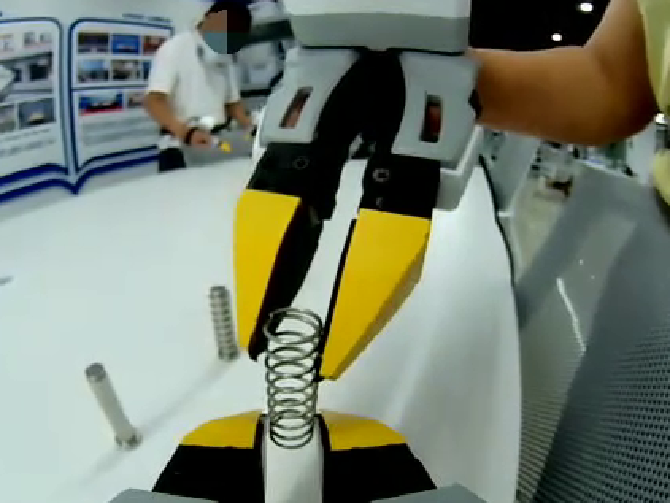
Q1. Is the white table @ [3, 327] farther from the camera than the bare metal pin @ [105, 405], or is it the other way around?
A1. the white table

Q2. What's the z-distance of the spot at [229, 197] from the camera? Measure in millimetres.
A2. 731 mm

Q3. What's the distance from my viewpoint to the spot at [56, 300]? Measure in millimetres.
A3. 279 mm

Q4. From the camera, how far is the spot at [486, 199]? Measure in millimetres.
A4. 792 mm

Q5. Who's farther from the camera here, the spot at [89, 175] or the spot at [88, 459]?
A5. the spot at [89, 175]

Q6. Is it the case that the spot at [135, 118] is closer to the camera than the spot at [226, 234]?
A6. no

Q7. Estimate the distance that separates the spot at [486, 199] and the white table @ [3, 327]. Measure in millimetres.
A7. 955 mm

